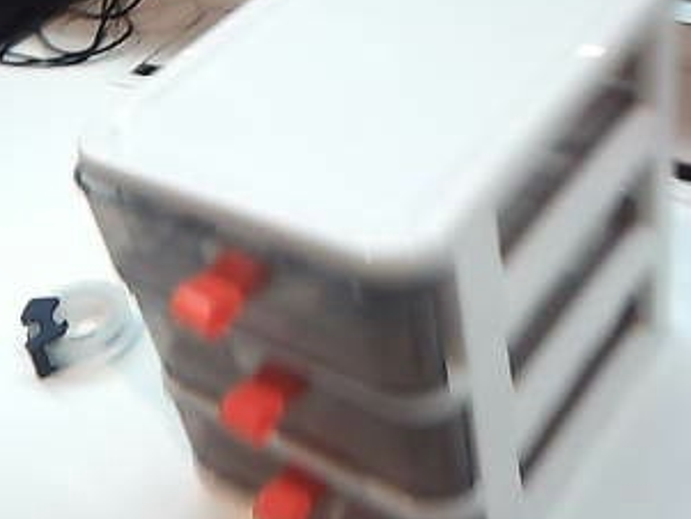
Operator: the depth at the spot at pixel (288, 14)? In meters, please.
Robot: Approx. 0.369 meters
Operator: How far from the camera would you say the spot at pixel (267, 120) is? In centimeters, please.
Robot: Approx. 31.6 centimeters
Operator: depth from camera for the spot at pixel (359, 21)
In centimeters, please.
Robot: Approx. 35.8 centimeters
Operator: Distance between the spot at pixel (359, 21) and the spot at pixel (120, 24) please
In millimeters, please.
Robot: Approx. 434 millimeters
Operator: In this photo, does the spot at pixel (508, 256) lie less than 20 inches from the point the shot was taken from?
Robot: Yes
